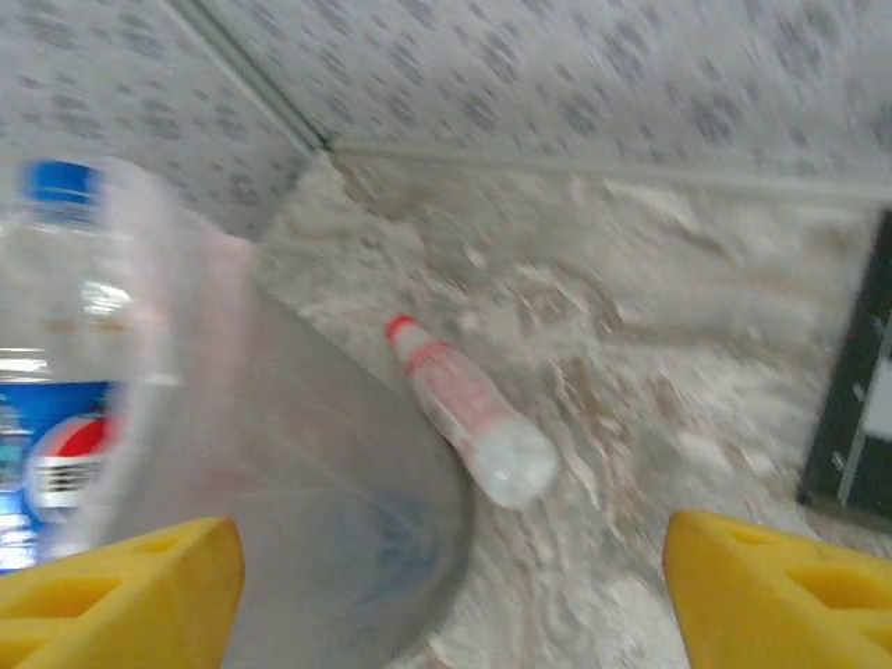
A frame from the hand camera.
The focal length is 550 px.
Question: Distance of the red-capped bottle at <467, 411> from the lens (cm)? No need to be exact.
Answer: Roughly 37cm.

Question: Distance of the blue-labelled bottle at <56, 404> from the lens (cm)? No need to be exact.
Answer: Roughly 22cm.

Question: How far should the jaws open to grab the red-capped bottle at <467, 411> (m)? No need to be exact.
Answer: The red-capped bottle at <467, 411>: about 0.05m.

